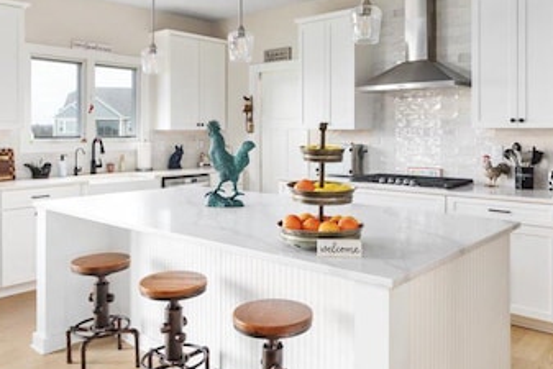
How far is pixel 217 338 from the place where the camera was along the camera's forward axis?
2.87m

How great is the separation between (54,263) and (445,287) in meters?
2.44

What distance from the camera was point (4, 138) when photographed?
4797 millimetres

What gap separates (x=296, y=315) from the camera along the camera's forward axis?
2092 mm

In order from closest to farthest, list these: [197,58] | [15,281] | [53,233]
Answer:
[53,233] → [15,281] → [197,58]

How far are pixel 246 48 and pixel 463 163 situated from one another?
2.54m

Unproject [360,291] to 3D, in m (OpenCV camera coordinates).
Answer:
(0.26, 0.33, 1.64)

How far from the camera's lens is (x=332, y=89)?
199 inches

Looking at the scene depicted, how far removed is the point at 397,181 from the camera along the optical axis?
438cm

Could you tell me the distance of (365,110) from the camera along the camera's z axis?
197 inches

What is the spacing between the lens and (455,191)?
3835mm

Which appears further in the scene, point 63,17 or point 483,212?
point 63,17

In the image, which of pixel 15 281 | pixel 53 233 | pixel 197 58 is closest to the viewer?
pixel 53 233

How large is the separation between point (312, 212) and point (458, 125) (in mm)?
2259

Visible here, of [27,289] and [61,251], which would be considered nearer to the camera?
[61,251]

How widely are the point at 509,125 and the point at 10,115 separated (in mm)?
4186

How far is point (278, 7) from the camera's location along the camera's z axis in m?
5.83

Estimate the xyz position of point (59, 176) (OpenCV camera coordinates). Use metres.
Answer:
(-2.15, -0.10, 5.19)

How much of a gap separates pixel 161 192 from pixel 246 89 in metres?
3.04

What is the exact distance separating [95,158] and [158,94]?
1011mm

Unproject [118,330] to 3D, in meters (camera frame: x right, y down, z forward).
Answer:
(-0.93, 0.85, 3.17)

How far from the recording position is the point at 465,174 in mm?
4487

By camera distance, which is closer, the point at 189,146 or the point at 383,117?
the point at 383,117
